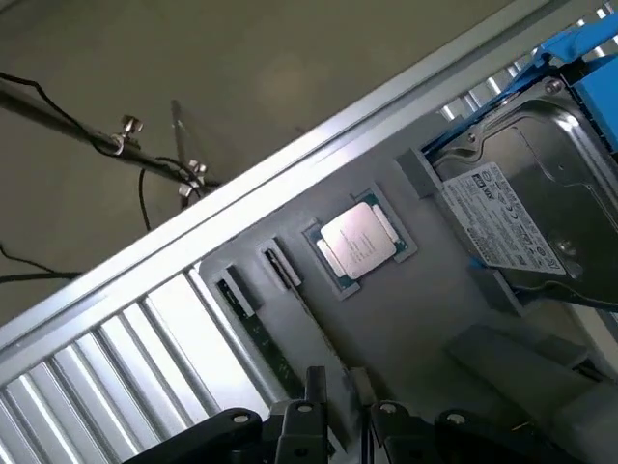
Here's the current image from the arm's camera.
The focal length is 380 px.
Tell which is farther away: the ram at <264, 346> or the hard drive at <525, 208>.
The ram

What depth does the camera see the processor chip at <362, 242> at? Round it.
Approximately 10 in

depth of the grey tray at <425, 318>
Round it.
Approximately 11 in

